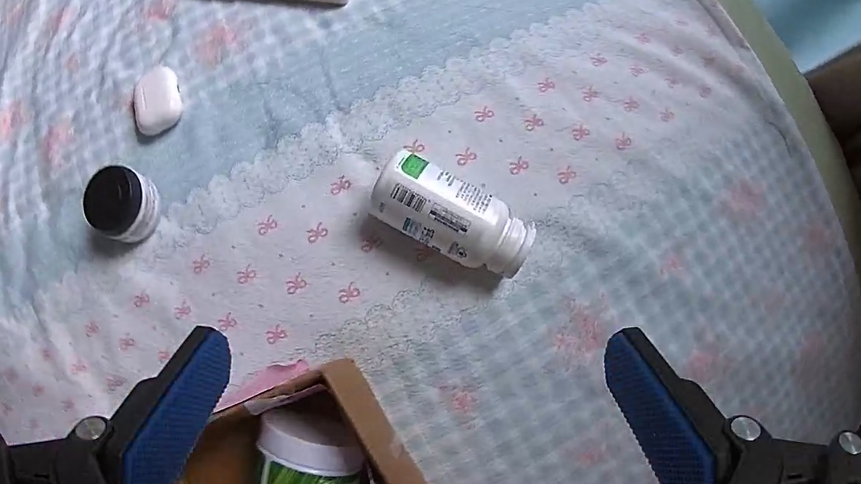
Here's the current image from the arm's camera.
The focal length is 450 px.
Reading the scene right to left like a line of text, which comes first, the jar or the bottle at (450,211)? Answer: The bottle
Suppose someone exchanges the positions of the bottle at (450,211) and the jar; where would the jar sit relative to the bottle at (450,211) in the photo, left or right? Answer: Right
